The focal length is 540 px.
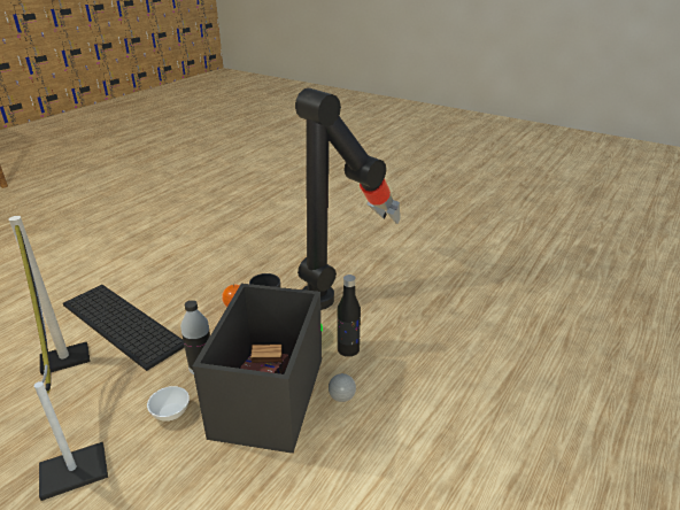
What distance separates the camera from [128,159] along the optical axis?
2627 millimetres

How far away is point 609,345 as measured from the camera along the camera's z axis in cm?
148.0

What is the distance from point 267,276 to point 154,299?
35.6cm

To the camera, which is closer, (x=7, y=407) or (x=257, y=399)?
(x=257, y=399)

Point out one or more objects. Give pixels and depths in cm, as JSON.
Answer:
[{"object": "bottle", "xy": [194, 332], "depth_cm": 130.2}, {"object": "block", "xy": [267, 354], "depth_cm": 122.8}, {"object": "bowl", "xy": [168, 403], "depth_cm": 128.7}]

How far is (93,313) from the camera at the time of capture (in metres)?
1.570

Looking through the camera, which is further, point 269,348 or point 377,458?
point 269,348

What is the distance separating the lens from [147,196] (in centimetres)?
226.7

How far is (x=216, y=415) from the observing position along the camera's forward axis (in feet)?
3.786

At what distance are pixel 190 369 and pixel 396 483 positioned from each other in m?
0.591

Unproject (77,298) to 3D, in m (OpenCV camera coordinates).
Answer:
(-0.791, 0.130, 1.629)

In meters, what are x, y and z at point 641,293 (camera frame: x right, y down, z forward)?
(0.924, 0.118, 1.684)

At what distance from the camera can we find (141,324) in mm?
1522

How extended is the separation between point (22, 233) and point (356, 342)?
2.731 feet

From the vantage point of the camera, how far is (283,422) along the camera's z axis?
112.6cm

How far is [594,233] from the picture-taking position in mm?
2003

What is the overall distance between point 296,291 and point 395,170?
1.332 meters

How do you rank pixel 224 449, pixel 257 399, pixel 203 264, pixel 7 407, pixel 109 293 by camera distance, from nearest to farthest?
pixel 257 399
pixel 224 449
pixel 7 407
pixel 109 293
pixel 203 264
